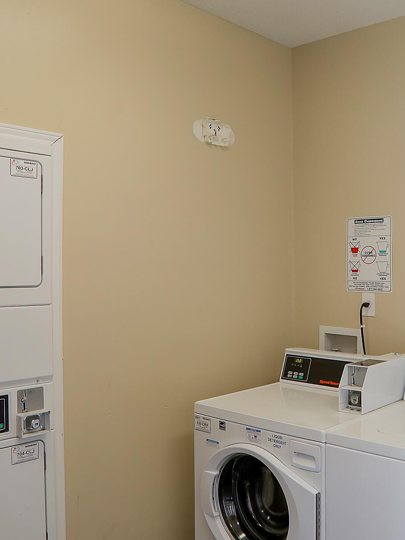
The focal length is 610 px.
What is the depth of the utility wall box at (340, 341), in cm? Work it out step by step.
Edges: (319, 338), (362, 341)
Actual size ~ 23.6 cm
Size in pixels = sqrt((362 - 319)**2 + (341 - 338)**2) = 43 px
Depth = focal length * actual size / size in pixels = 610 * 23.6 / 43 = 334.8 cm
